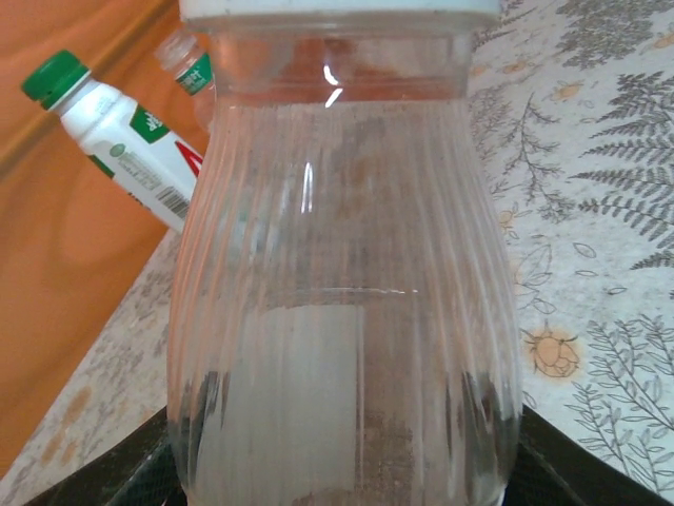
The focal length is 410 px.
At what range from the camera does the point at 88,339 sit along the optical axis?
515 mm

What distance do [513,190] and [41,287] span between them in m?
0.520

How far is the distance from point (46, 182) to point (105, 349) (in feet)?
0.720

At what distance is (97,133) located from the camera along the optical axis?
0.275 meters

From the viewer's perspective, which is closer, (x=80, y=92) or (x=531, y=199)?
(x=531, y=199)

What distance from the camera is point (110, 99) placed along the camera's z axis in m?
0.277

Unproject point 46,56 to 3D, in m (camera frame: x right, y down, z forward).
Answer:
(-0.356, -0.239, 0.497)

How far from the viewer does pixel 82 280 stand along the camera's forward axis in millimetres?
515

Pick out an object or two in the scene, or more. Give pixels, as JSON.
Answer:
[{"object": "clear ribbed bottle", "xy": [342, 295]}]

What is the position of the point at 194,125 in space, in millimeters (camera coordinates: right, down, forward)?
(-226, -199, 646)

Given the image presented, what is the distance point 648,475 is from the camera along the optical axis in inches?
5.32

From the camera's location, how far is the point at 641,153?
207mm

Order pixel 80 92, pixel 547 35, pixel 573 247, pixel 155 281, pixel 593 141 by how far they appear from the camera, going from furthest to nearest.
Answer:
pixel 155 281
pixel 547 35
pixel 80 92
pixel 593 141
pixel 573 247

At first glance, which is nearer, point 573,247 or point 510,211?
point 573,247

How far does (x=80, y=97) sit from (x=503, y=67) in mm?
308

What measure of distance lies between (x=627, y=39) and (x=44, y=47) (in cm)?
60.2

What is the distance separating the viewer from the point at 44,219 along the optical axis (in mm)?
488

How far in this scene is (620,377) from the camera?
0.510ft
